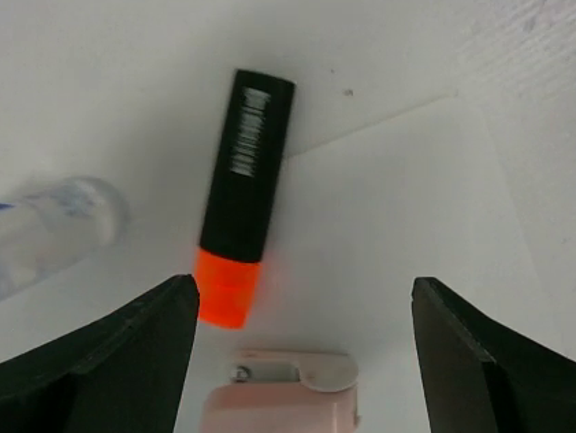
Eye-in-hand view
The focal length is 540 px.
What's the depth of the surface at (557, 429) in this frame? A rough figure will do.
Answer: approximately 2in
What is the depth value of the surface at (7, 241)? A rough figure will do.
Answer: approximately 7in
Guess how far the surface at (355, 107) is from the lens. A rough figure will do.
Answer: approximately 8in
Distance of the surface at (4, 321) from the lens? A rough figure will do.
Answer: approximately 11in
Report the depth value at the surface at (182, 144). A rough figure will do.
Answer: approximately 9in
